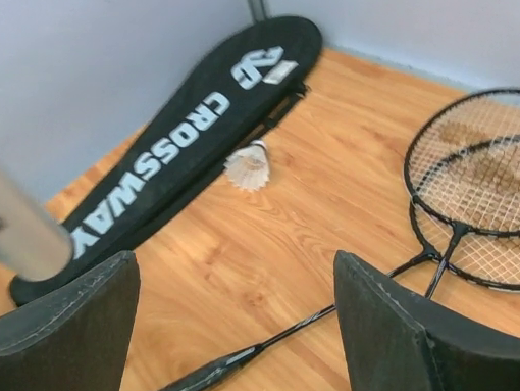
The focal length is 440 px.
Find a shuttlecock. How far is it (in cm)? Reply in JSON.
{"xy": [246, 165], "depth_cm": 64.4}
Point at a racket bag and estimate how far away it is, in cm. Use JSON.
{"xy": [240, 90], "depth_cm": 77.3}
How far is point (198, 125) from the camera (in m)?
0.742
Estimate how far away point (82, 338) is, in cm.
9.7
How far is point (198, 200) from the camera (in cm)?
64.0
